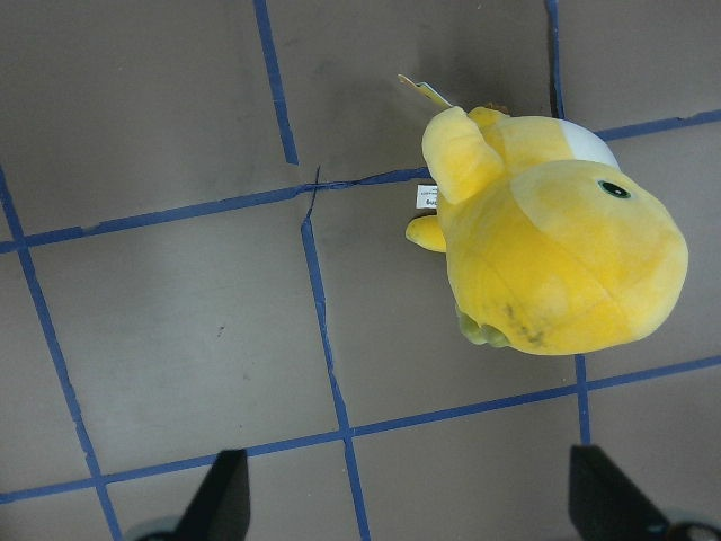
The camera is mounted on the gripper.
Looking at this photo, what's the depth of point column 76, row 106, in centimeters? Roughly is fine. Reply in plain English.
Along the camera's viewing axis, point column 76, row 106 is 43 cm out.
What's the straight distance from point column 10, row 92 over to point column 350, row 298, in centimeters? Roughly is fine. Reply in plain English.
Measured in 3D, the distance from point column 10, row 92 to point column 350, row 298 is 33 cm.
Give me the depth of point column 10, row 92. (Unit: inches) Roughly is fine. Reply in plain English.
Point column 10, row 92 appears at a camera distance of 17 in.
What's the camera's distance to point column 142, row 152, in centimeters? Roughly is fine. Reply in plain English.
From the viewpoint of this photo, point column 142, row 152 is 44 cm away.
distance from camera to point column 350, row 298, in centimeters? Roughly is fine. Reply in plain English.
Seen from the camera, point column 350, row 298 lies at a depth of 48 cm.
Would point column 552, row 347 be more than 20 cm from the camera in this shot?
Yep
